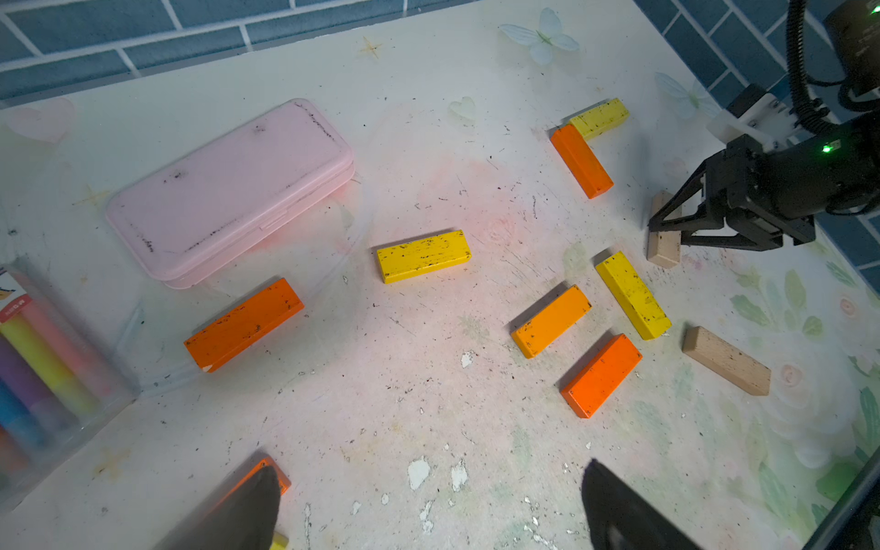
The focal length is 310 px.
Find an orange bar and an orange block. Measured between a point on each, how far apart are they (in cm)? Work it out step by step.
Orange bar: at (579, 157), depth ≈ 36.0 cm
Orange block: at (594, 384), depth ≈ 29.1 cm
Offset across the image ≈ 23.0 cm
Depth offset = 36.0 − 29.1 = 6.9 cm
Total distance = √(offset across the image² + depth offset²) = √(23.0² + 6.9²) = 24.0 cm
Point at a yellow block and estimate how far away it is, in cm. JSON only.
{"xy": [649, 319], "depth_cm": 31.9}
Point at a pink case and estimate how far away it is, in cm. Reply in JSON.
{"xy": [200, 211], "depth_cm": 25.8}
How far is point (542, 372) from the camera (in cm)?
29.9
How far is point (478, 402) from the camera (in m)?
0.28
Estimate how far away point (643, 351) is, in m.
0.33
